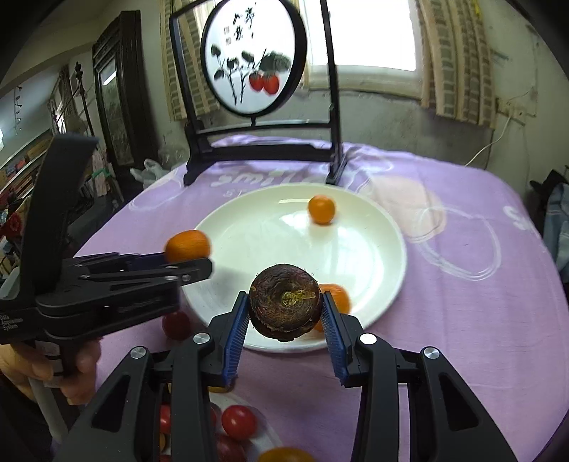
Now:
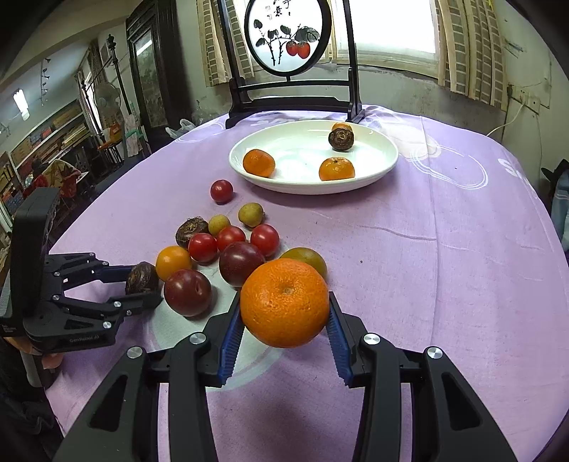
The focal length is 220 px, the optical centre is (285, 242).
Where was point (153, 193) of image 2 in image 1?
hidden
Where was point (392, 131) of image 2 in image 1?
[384, 187]
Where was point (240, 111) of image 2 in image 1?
[200, 161]
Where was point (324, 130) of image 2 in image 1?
[299, 200]
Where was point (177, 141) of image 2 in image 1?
[133, 206]
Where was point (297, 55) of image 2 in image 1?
[263, 90]
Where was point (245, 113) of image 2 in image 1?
[205, 163]
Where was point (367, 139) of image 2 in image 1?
[359, 214]
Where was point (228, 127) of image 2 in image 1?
[187, 183]
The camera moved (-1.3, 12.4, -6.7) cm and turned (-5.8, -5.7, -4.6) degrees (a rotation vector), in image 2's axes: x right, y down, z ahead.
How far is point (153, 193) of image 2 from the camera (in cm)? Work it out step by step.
Same point in image 1: hidden, so can't triangulate
Depth by eye ≈ 33.7 cm
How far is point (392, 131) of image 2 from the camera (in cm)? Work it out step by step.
Same point in image 1: (384, 187)
Lens distortion: too large to triangulate
Depth by eye ≈ 37.5 cm
